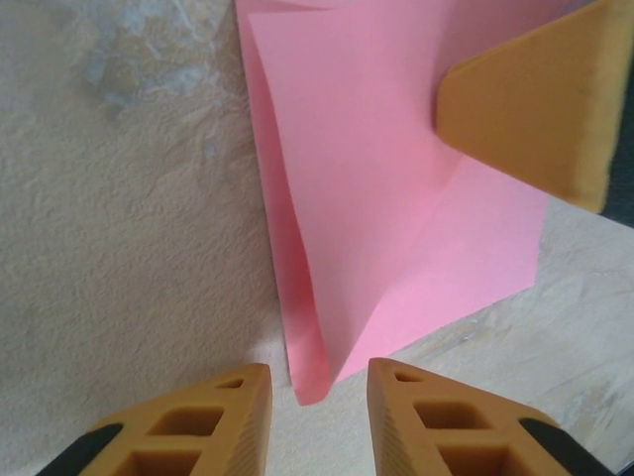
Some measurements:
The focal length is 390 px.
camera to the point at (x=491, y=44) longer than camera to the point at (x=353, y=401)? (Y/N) N.
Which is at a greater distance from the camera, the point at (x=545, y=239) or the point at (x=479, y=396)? point at (x=545, y=239)
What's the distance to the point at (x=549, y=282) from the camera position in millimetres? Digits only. 149
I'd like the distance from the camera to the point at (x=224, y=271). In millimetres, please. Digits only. 85
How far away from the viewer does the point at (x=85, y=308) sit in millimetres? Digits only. 75
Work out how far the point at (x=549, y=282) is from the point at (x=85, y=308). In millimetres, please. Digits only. 156
